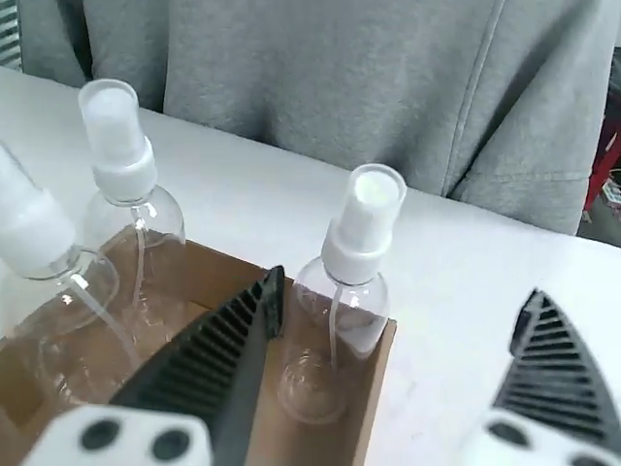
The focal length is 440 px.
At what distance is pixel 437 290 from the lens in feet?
1.045

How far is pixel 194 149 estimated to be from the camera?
0.386 m

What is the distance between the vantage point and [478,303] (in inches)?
12.55

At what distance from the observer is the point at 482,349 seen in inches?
11.42

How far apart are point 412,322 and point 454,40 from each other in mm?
202

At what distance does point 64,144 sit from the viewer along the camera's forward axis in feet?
1.175

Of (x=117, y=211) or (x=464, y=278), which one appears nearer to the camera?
(x=117, y=211)

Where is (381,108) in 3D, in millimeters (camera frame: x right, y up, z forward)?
(51, 101, 355)

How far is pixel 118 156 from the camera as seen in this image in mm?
161

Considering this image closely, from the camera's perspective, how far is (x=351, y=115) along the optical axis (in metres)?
0.363

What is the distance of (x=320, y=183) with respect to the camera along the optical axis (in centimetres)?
38.4

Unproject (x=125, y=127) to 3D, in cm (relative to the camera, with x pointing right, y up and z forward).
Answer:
(-6.7, 3.7, 15.3)

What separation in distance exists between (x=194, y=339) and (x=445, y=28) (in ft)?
0.964

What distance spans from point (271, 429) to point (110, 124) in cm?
17.3

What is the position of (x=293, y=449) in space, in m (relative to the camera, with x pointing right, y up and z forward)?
(-0.014, -0.113, 0.231)

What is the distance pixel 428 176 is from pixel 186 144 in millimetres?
219

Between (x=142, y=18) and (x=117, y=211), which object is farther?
(x=142, y=18)

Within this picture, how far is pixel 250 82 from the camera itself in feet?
1.204

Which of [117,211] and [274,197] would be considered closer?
[117,211]

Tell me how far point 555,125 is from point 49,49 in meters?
0.448

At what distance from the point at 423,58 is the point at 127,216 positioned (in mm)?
243
